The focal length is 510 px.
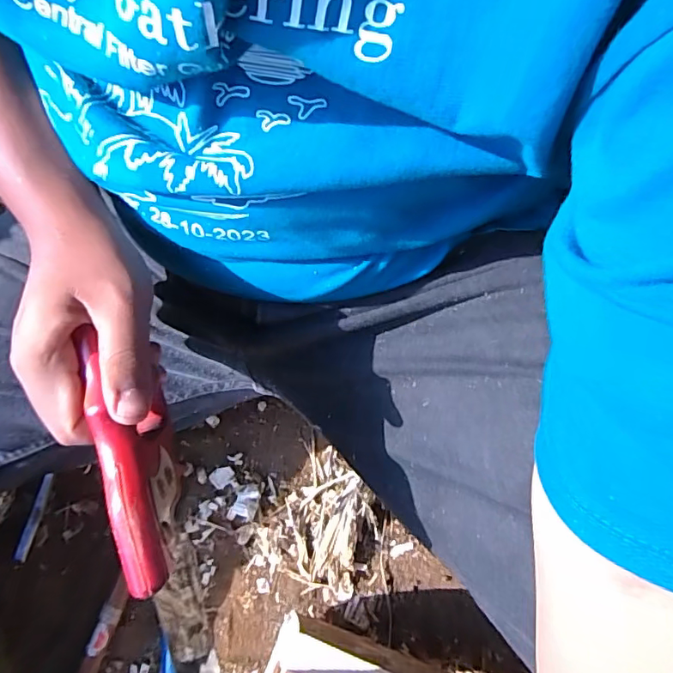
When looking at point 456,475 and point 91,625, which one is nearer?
point 456,475

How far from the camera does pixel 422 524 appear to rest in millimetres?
331

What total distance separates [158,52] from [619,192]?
15.7 centimetres

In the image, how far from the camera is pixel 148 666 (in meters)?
0.501

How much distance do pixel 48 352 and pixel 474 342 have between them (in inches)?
8.96

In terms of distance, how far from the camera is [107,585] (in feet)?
1.617

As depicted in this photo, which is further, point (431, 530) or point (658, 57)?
point (431, 530)

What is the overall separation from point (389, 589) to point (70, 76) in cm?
49.9

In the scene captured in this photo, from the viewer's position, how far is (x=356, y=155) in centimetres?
21.9

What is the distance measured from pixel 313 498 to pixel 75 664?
266 mm

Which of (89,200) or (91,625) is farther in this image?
(91,625)

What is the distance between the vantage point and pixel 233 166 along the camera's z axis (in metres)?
0.220

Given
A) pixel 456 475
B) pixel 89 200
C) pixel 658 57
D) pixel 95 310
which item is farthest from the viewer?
pixel 456 475

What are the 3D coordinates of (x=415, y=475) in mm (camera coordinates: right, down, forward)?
(50, 89, 330)

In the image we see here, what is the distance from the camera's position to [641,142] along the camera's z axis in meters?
0.123

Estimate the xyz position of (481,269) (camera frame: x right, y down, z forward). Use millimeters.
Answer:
(87, -40, 312)

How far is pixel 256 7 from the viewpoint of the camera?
6.53 inches

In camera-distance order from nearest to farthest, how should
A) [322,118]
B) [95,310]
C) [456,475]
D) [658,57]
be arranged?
[658,57] → [322,118] → [95,310] → [456,475]

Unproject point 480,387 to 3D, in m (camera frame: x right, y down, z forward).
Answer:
(0.083, 0.029, 0.299)

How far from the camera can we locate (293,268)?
283 mm

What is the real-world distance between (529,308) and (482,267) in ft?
0.121

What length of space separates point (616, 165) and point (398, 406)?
22.2 cm

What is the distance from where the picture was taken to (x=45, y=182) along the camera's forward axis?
0.267 m
